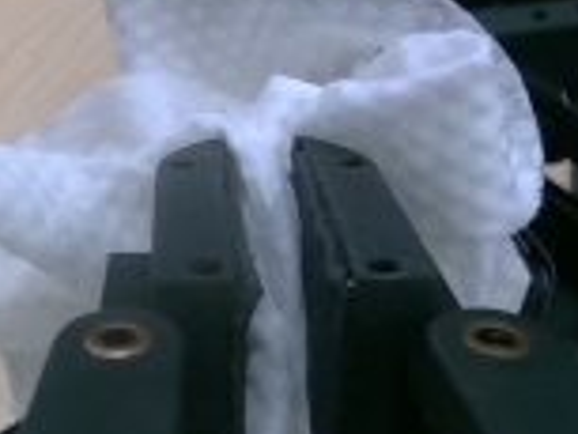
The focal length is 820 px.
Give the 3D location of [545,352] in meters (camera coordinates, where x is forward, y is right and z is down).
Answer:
(0.068, 0.020, 0.011)

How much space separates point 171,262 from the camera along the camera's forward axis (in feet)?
0.250

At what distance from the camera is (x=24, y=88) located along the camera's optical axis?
368 millimetres

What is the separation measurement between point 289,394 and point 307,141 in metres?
0.029

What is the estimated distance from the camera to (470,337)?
7.0 centimetres

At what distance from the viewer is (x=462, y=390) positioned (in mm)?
63

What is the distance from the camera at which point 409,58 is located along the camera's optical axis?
0.103m

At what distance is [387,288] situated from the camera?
2.95 inches

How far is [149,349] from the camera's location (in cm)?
6.5

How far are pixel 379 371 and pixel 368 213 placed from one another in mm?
17

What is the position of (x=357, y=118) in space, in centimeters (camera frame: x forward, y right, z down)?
(9.8, 0.8, -1.2)

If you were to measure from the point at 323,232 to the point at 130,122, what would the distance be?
0.035 m

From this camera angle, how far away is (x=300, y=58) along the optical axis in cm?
11.3

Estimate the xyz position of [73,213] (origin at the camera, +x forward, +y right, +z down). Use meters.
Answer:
(0.099, -0.027, 0.000)

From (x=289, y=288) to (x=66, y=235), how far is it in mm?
28

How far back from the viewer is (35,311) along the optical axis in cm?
10.6
